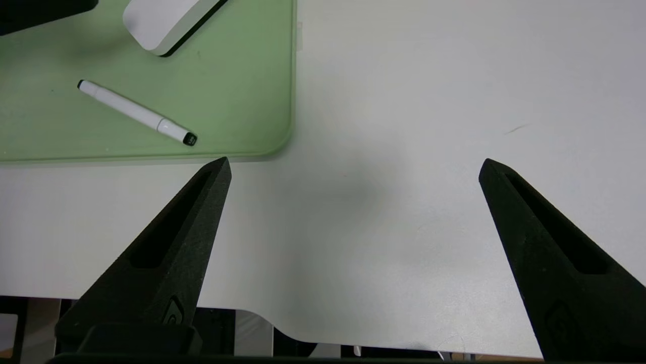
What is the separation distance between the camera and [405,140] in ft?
0.981

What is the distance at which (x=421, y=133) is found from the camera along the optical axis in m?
0.297

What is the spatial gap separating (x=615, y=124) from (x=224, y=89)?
355 mm

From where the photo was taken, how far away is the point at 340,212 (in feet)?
0.988

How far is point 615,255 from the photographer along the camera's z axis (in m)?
0.259

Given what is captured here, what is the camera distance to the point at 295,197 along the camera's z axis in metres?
0.310

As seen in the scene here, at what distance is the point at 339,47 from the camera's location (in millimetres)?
321

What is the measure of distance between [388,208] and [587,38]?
227mm

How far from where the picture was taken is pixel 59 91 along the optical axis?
368 mm

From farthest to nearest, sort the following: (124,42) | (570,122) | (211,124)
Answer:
(124,42)
(211,124)
(570,122)

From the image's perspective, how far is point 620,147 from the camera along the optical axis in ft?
0.881

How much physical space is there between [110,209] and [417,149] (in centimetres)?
31.8

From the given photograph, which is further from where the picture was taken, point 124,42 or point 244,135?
point 124,42

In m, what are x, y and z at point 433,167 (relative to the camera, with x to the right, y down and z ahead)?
(0.096, -0.015, 0.292)

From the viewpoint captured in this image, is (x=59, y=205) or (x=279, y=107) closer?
(x=279, y=107)

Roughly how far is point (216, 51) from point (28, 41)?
243 mm

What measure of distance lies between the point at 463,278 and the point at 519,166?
108 mm

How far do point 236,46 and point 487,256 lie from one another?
1.025 ft

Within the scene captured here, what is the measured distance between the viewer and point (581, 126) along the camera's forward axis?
0.903 ft

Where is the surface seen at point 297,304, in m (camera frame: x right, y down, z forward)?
(-0.026, 0.110, 0.298)

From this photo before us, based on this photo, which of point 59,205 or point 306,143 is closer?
point 306,143

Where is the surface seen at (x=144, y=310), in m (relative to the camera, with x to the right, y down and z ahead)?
(-0.038, 0.027, 0.069)

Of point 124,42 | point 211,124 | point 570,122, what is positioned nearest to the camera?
point 570,122
